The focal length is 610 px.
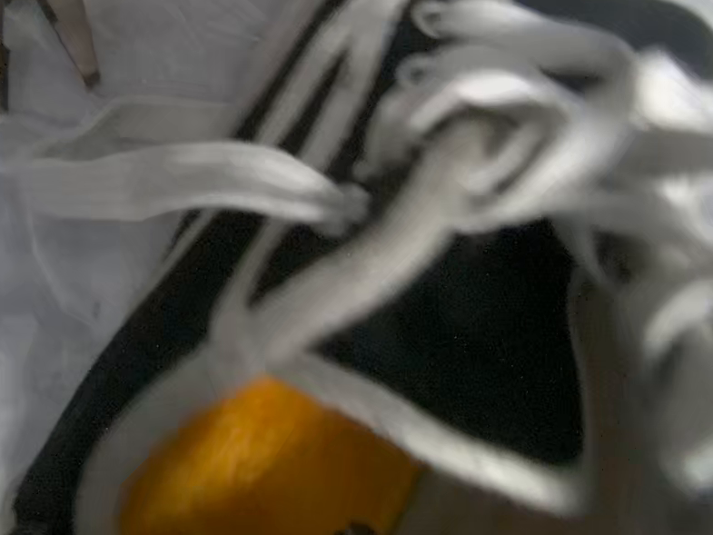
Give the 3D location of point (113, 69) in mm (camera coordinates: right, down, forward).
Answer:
(-63, -49, 147)

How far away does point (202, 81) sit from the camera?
0.505ft

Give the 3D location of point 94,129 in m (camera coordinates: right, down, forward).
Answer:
(-0.067, -0.034, 0.145)

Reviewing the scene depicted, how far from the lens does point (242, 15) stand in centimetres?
15.7

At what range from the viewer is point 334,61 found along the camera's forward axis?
0.13m

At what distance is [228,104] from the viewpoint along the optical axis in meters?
0.15

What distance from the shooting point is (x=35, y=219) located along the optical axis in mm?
142

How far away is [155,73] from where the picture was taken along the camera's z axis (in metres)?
0.15

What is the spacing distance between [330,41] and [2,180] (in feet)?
0.29

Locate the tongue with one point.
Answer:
[469,361]

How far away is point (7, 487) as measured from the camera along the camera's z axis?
141 mm

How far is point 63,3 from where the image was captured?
0.431ft
